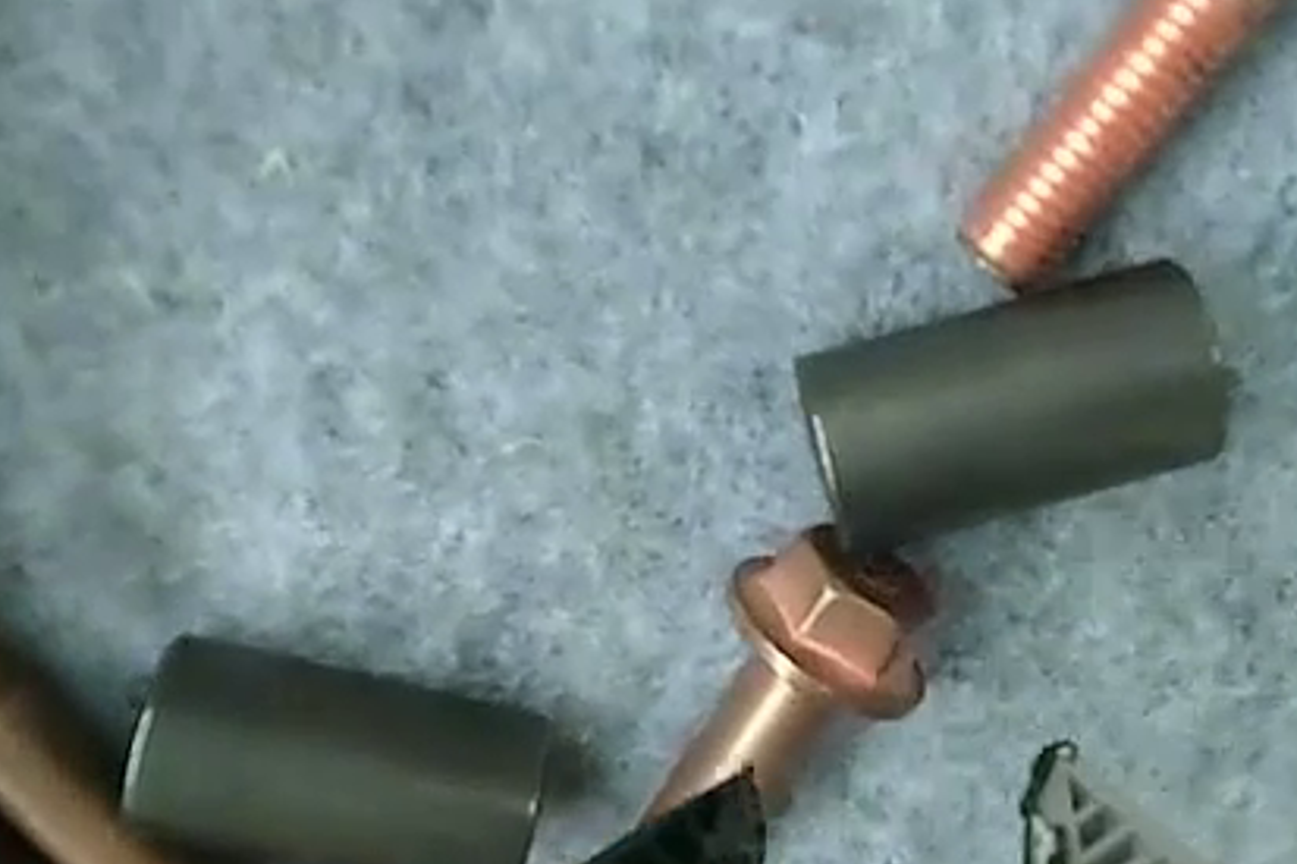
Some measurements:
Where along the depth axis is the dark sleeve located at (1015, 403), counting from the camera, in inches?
about 4.5 inches

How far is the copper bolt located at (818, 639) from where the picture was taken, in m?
about 0.122 metres

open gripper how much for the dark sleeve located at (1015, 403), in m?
about 0.018 metres

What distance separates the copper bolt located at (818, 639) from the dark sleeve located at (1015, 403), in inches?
about 1.0 inches

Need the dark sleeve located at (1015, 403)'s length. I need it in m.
about 0.034 metres

